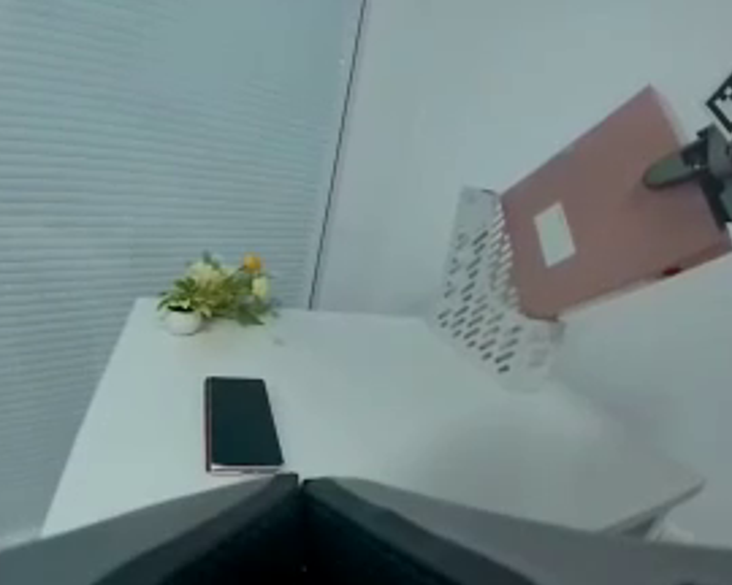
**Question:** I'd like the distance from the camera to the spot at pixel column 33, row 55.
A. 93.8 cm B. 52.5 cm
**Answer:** B. 52.5 cm

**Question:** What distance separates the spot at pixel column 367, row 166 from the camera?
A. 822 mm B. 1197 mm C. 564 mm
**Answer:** B. 1197 mm

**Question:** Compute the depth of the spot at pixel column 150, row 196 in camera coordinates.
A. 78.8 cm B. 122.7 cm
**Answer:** A. 78.8 cm

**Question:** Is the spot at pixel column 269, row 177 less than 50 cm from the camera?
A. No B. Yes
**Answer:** A. No

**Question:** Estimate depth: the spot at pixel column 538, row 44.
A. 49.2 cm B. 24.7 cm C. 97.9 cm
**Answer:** C. 97.9 cm

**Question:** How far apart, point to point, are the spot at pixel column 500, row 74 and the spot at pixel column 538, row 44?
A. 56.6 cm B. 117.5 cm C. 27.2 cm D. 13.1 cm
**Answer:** D. 13.1 cm

